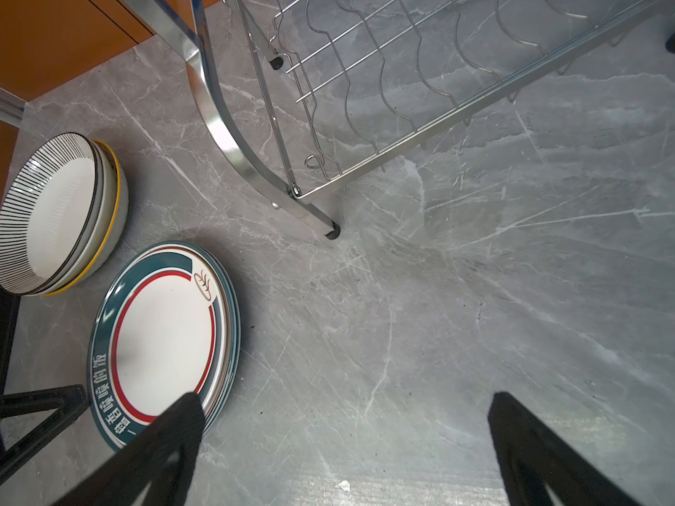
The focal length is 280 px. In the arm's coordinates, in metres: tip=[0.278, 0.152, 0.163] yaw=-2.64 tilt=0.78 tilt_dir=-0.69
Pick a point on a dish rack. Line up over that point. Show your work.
Dish rack: at (380, 44)
Where the gripper would land: (415, 360)
Error right in the picture ≈ -0.023 m
Error up in the picture ≈ 0.309 m
Picture right, in the arm's axes = (cos(yaw), sin(yaw)) = (cos(-2.64), sin(-2.64)) = (-0.877, -0.481)
Picture up, in the arm's axes = (-sin(yaw), cos(yaw)) = (0.481, -0.877)
Move = error right × picture right + error up × picture up = -0.023 × (-0.877, -0.481) + 0.309 × (0.481, -0.877) = (0.169, -0.260) m
New position = tip + move = (0.278, 0.152) + (0.169, -0.260) = (0.447, -0.108) m
Length of the move = √(0.169² + (-0.260)²) = 0.310 m
Already lined up (within 0.02 m)? 0.310 ≥ 0.02, so no
